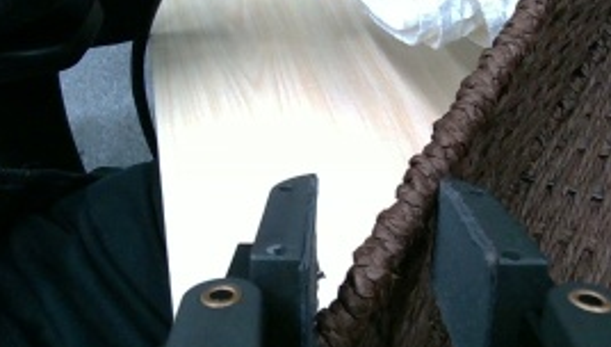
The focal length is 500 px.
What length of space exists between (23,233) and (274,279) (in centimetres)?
32.9

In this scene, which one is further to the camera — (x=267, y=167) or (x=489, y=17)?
(x=267, y=167)

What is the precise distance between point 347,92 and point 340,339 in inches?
8.76

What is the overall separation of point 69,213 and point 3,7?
0.143m

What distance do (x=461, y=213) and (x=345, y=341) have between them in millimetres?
31

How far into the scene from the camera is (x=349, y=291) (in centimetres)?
9.3

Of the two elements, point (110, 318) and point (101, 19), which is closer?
point (110, 318)

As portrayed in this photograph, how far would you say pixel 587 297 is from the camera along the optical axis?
67 millimetres

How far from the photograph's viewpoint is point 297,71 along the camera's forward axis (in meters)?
0.317

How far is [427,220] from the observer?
0.107 metres

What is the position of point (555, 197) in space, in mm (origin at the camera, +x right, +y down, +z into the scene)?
(110, 11, 213)

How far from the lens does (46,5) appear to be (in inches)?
11.82

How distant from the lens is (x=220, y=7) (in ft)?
1.247

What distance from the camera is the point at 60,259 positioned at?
1.086ft

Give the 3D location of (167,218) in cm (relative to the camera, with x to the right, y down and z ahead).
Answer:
(-7.3, 2.4, 26.6)

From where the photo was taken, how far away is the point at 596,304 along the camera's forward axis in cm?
6.6

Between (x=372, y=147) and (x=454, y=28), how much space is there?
0.247ft

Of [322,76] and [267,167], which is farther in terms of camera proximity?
[322,76]

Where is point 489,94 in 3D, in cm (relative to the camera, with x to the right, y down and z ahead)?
(5.1, -2.2, 13.5)

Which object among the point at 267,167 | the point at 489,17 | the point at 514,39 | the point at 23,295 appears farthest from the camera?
the point at 23,295

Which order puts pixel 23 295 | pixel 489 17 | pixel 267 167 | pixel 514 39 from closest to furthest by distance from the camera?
pixel 514 39 → pixel 489 17 → pixel 267 167 → pixel 23 295

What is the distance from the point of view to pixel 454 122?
12.6 cm

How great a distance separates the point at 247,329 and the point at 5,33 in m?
0.341
